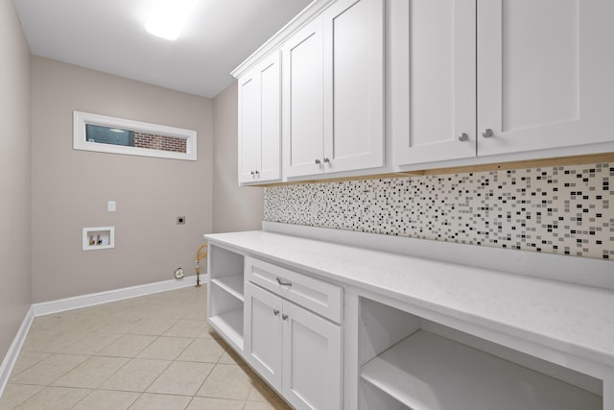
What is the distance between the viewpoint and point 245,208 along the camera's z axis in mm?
3270

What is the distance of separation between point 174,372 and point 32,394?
0.81 metres

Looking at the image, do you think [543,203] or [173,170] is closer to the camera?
[543,203]

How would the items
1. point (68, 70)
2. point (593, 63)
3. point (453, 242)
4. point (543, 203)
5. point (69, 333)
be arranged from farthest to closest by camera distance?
point (68, 70)
point (69, 333)
point (453, 242)
point (543, 203)
point (593, 63)

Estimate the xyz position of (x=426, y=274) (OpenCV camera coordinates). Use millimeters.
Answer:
(505, 292, 1124)

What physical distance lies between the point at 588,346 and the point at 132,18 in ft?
10.7

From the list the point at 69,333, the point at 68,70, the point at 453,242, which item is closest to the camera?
the point at 453,242

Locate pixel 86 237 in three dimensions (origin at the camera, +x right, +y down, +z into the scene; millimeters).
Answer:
(-2571, 381, 3107)

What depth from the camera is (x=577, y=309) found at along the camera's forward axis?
76 cm

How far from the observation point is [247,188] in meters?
3.23

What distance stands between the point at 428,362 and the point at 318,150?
49.0 inches

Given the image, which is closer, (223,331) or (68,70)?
(223,331)

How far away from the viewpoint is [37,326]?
2564 mm

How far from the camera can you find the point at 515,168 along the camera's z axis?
3.78ft

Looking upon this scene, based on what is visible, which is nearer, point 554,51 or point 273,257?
point 554,51

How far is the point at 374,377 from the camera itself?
1.04 meters

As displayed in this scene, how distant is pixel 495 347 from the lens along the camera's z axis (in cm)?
115

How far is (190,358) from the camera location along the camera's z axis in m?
2.05

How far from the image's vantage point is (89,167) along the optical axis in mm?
3107

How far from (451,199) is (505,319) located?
2.55 ft

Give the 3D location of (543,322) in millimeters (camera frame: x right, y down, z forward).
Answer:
(609, 301, 685)

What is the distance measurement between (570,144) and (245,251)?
1648 millimetres

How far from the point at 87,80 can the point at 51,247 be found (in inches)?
75.9
